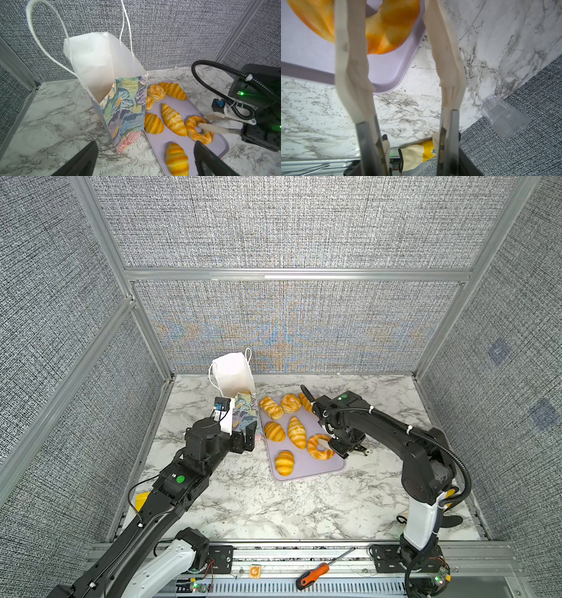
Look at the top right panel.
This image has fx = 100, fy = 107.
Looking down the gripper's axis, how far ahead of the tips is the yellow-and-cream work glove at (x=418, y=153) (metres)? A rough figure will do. The yellow-and-cream work glove at (x=418, y=153): 0.12 metres.
